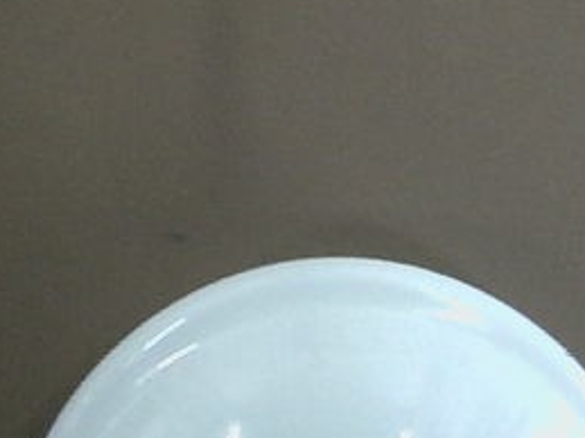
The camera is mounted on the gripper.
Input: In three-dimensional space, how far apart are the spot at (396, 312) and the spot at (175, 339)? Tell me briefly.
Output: 0.038 meters
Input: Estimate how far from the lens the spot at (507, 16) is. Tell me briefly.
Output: Somewhere near 0.186 meters.
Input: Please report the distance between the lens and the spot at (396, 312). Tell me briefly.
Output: Roughly 0.181 meters.
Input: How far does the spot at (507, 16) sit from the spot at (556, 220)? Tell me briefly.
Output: approx 0.037 meters
